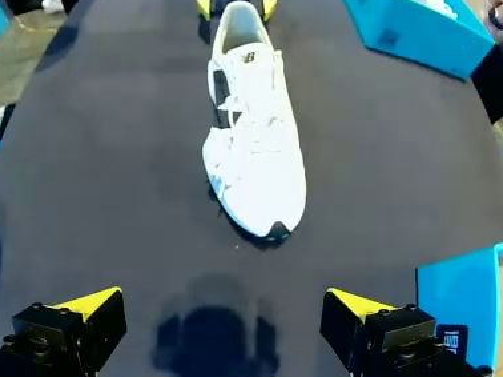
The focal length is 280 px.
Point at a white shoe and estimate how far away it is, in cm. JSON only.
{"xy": [252, 151], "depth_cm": 28.1}
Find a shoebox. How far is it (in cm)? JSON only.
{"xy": [397, 24], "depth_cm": 37.4}
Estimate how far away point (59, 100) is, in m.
0.387
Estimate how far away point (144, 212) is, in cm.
32.6
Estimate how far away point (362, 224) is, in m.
0.324
